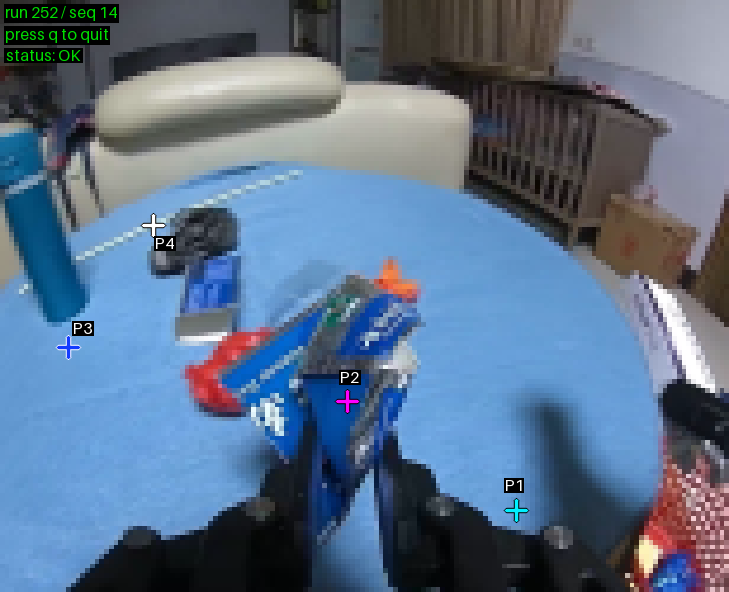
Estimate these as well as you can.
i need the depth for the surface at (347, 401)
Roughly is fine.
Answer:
107 millimeters.
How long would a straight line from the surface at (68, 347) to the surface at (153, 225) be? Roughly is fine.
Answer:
286 millimeters.
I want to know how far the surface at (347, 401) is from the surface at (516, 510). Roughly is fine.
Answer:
179 millimeters.
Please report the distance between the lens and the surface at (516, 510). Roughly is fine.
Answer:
208 millimeters.
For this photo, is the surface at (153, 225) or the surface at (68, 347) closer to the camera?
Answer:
The surface at (68, 347).
